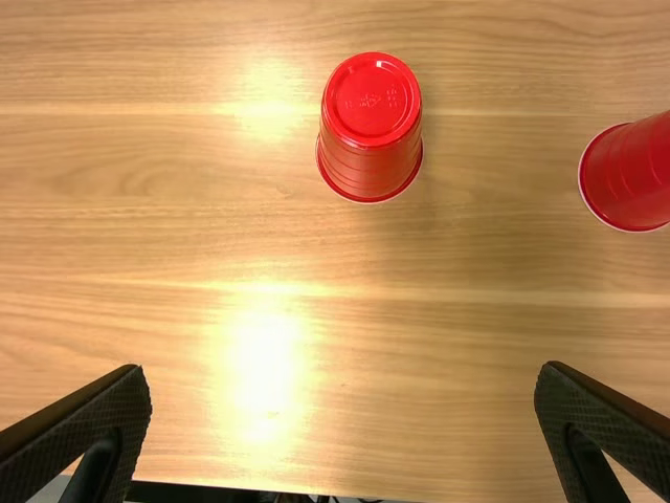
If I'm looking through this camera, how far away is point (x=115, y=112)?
I'd estimate 15.0 inches.
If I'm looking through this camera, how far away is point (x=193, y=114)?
I'd estimate 14.9 inches.
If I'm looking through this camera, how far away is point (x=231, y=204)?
I'd estimate 14.6 inches.
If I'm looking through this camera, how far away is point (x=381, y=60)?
I'd estimate 10.1 inches.
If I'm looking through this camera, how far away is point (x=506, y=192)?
I'd estimate 14.1 inches.
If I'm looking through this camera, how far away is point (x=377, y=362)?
I'd estimate 14.0 inches.
